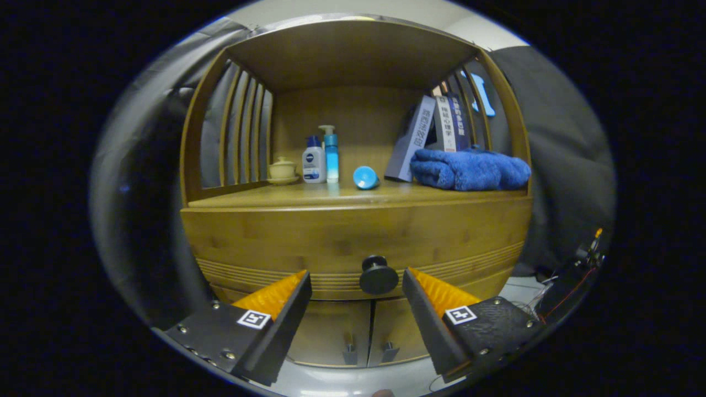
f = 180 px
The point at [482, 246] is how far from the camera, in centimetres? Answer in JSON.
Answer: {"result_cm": 19.4}
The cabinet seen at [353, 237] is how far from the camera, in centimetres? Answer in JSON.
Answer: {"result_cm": 18.4}
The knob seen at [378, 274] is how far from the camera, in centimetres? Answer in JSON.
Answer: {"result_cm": 15.0}
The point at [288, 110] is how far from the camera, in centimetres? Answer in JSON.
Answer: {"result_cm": 46.5}
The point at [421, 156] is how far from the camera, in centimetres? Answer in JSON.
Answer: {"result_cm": 29.9}
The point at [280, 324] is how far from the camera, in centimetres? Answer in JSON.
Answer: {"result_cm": 6.7}
